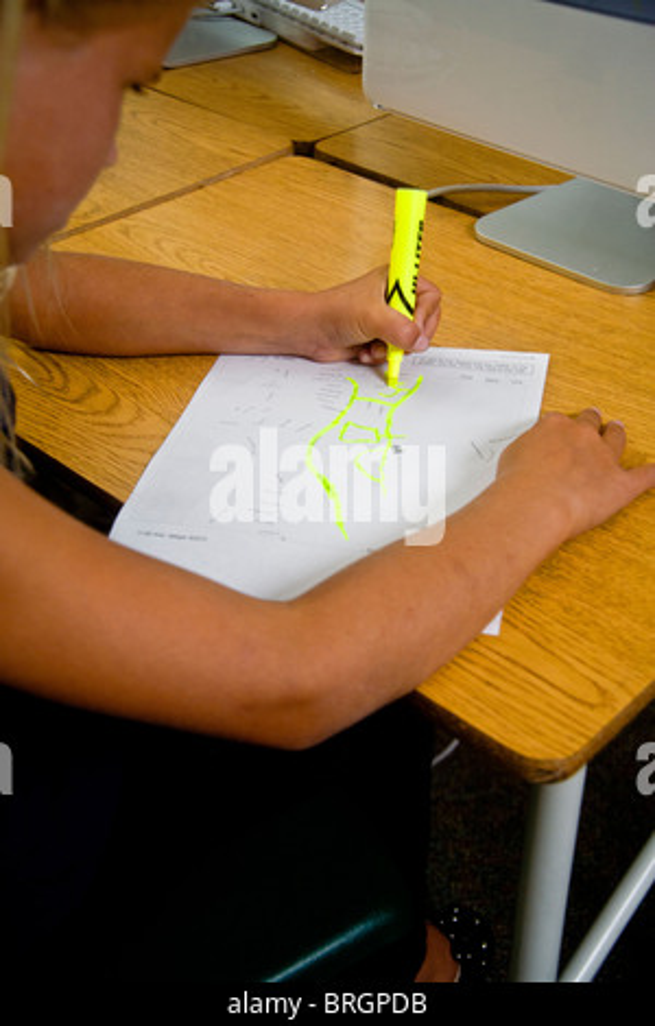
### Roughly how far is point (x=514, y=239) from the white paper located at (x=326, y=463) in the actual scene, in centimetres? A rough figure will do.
32 cm

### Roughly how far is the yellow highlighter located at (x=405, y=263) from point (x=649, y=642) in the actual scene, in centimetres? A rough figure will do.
31 cm

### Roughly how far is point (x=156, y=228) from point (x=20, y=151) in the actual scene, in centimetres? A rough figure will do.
46 cm

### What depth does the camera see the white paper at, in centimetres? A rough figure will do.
87 cm

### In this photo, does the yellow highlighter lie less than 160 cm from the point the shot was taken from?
Yep

